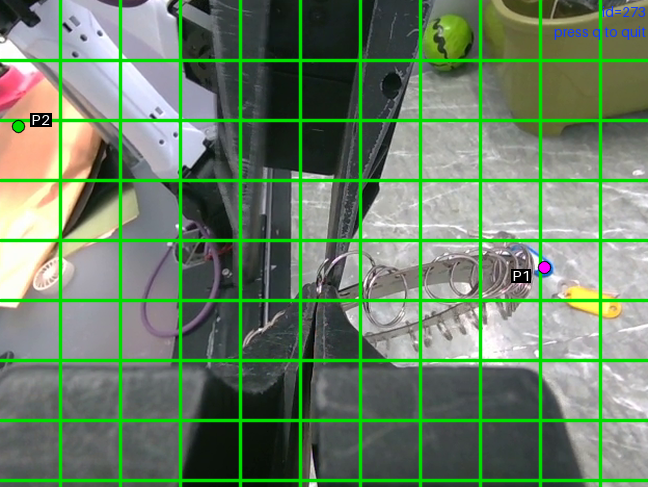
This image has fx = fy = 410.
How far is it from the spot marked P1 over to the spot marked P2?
approx. 100.0 cm
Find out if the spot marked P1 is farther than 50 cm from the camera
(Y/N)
N
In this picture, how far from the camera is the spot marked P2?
approx. 84.7 cm
